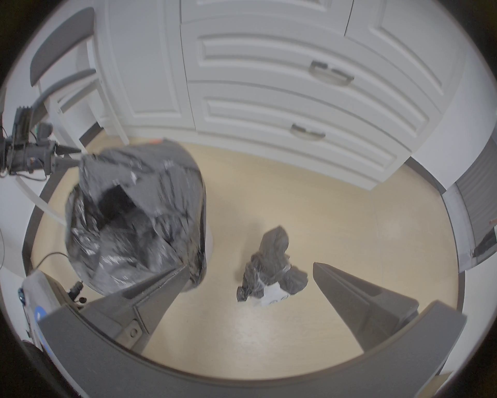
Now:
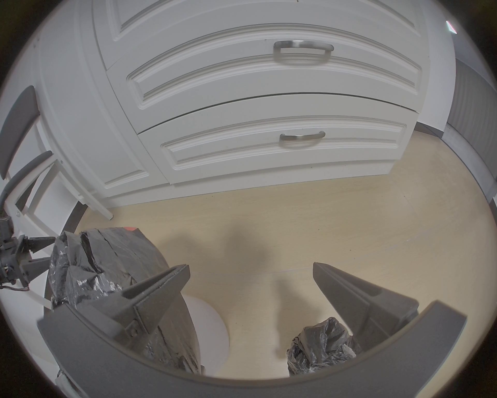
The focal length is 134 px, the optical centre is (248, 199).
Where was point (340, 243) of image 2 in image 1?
[307, 217]
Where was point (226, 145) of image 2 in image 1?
[252, 116]
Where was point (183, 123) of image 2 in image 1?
[228, 88]
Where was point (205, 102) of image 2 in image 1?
[250, 80]
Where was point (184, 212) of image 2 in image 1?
[198, 156]
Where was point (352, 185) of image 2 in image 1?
[336, 184]
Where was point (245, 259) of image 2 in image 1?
[236, 201]
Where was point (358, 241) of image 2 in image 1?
[322, 222]
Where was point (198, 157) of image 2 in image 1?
[228, 117]
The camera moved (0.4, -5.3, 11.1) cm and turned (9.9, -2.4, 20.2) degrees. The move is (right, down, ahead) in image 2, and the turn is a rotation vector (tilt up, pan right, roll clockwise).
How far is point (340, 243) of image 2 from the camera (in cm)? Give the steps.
In image 1: (307, 217)
Lens distortion: too large to triangulate
Estimated depth ≈ 27.3 cm
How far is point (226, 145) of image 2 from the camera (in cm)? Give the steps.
In image 1: (252, 116)
Lens distortion: too large to triangulate
Estimated depth ≈ 30.6 cm
